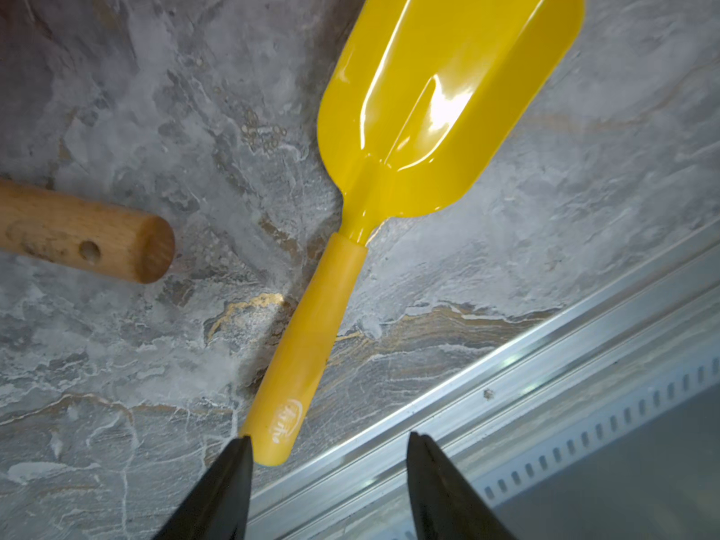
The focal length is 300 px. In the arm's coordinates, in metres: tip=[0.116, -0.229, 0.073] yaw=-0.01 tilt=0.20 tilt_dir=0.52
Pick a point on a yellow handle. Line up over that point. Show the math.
Yellow handle: at (279, 409)
Spot straight below the gripper: (314, 364)
Offset right in the picture: about -0.016 m
Offset up in the picture: about -0.017 m
Picture right, in the arm's axes = (cos(yaw), sin(yaw)) = (cos(-0.01), sin(-0.01)) = (1.000, -0.010)
Picture up, in the arm's axes = (-sin(yaw), cos(yaw)) = (0.010, 1.000)
Move = offset right * picture right + offset up * picture up = -0.016 * (1.000, -0.010) + (-0.017) * (0.010, 1.000) = (-0.016, -0.017) m
Target = tip + move = (0.116, -0.229) + (-0.016, -0.017) = (0.100, -0.246) m
Length of the move = sqrt((-0.016)^2 + (-0.017)^2) = 0.023 m
Lined up already (within 0.02 m)? 0.023 >= 0.02, so no
